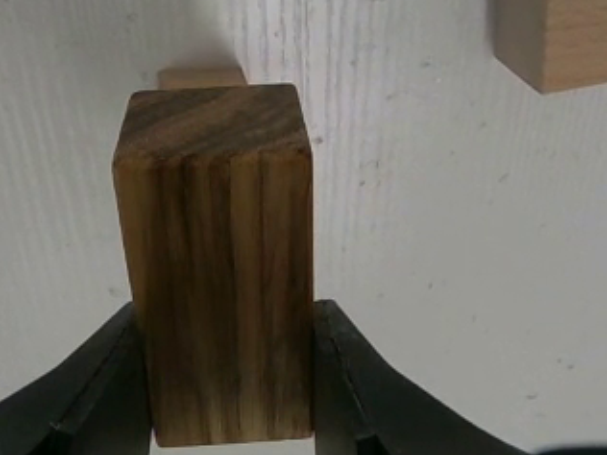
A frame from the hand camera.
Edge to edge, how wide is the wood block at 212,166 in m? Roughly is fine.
0.03 metres
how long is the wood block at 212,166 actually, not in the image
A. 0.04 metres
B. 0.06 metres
B
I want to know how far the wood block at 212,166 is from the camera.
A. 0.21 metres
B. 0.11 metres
B
